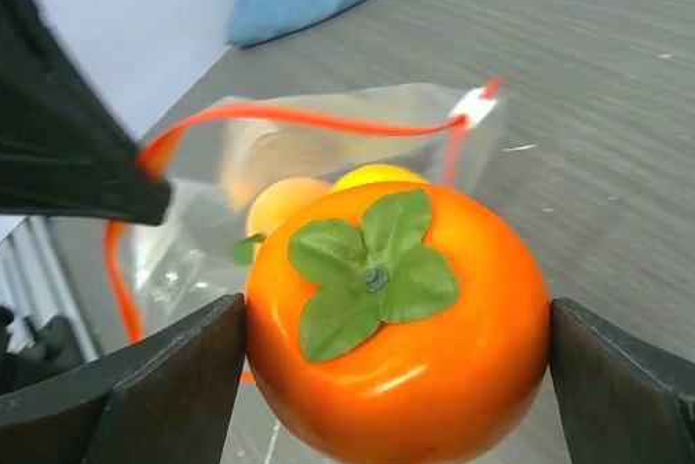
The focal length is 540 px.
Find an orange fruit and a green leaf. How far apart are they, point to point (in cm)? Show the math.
Orange fruit: at (424, 395), depth ≈ 11.5 cm
Green leaf: at (420, 289), depth ≈ 12.3 cm
Difference in the image plane ≈ 2.2 cm
Depth difference = 12.3 − 11.5 = 0.8 cm
Total distance = √(difference in the image plane² + depth difference²) = √(2.2² + 0.8²) = 2.3 cm
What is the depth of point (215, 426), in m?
0.12
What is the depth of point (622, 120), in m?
0.38
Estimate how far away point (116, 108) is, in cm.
67.5
